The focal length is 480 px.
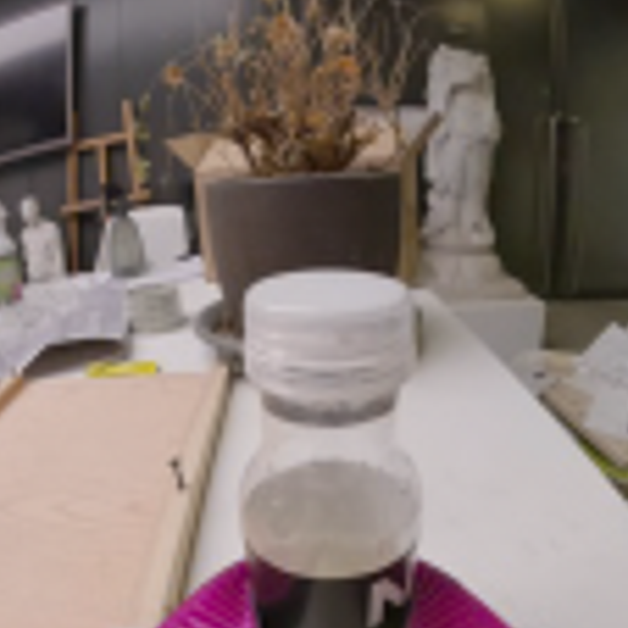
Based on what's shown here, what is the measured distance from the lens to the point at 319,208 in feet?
1.517

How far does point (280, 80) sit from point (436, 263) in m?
1.797

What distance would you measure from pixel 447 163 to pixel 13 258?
187.5 centimetres

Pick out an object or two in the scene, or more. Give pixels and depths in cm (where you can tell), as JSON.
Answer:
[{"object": "clear bottle", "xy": [330, 469]}, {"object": "light wooden board", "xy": [19, 536], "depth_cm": 27.1}, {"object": "long white table", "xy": [547, 536], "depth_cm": 25.8}, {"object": "white statue", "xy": [464, 147], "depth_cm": 209.0}]

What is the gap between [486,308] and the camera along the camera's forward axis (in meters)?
1.973

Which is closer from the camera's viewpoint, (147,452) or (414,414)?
(147,452)

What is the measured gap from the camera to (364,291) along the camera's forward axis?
0.314 ft

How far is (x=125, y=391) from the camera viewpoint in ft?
1.603

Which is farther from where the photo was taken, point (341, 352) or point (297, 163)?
point (297, 163)

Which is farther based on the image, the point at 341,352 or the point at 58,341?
the point at 58,341

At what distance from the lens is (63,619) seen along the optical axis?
20.7 cm

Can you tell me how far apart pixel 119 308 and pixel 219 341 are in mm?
307

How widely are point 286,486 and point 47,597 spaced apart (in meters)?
0.239

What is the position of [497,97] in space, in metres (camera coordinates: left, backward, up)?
(-1.119, -2.685, 1.400)

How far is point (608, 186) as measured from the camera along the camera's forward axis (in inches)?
115.37

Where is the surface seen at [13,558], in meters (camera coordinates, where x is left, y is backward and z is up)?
(0.208, -0.250, -0.156)

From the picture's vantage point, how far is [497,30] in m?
2.534

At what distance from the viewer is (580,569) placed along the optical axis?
0.226 m
